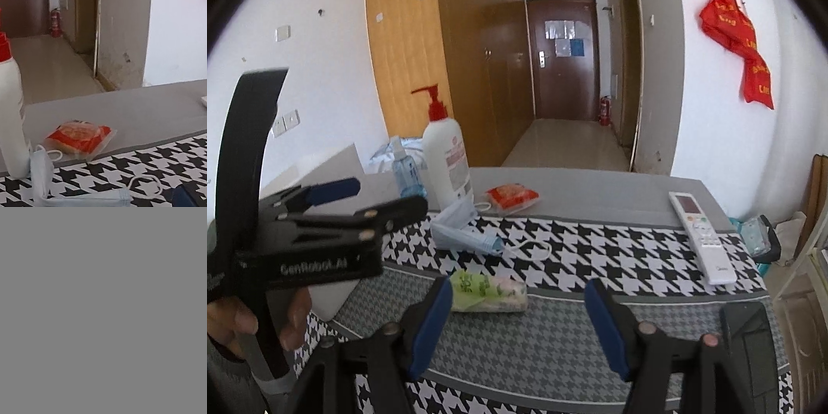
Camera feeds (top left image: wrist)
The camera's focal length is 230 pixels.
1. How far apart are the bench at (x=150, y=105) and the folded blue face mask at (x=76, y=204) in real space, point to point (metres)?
0.270 m.
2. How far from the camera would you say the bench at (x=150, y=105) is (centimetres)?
41.3 cm.
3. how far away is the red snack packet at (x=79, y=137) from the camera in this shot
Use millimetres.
311 mm.
